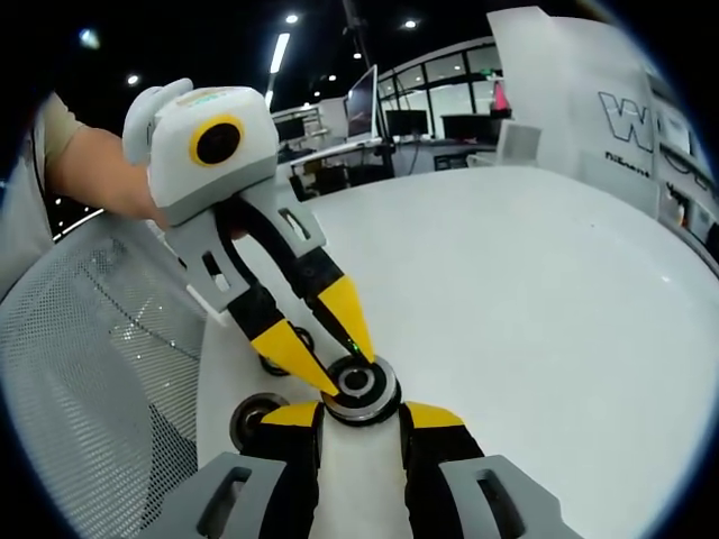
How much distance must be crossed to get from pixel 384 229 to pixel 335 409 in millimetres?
260

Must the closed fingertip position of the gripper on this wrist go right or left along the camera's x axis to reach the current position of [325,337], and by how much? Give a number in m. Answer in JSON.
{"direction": "left", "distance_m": 0.032}

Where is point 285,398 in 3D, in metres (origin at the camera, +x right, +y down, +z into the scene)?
(-0.049, 0.073, 0.137)

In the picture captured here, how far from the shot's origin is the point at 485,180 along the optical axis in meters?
0.53

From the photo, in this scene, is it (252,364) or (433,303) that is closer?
(252,364)

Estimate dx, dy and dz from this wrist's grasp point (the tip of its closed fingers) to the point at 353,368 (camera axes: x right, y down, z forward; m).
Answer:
(-0.009, -0.015, 0.001)

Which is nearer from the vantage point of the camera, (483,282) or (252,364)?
(252,364)

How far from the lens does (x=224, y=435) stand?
113 mm

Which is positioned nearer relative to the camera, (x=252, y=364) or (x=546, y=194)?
(x=252, y=364)

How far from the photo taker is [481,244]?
25.6 centimetres

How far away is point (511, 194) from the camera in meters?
0.42

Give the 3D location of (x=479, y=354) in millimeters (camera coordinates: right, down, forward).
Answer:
(79, 46, 142)

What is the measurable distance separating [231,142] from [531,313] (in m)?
0.23

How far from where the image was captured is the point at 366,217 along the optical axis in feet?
1.24

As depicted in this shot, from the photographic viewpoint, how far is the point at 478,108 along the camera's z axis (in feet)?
7.17

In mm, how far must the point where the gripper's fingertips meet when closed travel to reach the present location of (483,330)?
95

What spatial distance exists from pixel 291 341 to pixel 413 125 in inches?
104.01

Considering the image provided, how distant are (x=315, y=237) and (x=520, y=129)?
1.67 meters

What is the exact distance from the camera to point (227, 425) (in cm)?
12.0

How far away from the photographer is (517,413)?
101 mm

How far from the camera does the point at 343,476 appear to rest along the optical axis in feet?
0.30

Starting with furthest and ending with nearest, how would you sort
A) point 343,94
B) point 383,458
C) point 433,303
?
point 343,94 > point 433,303 > point 383,458

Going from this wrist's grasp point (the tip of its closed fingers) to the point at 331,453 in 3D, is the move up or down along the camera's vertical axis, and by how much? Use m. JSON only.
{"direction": "down", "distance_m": 0.029}

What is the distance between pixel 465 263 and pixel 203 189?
0.764 ft

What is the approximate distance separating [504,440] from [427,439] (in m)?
0.07

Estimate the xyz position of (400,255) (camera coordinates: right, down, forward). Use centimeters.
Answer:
(4.2, -3.3, 25.9)

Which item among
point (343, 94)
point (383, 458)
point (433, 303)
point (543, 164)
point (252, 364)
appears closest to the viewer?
point (383, 458)
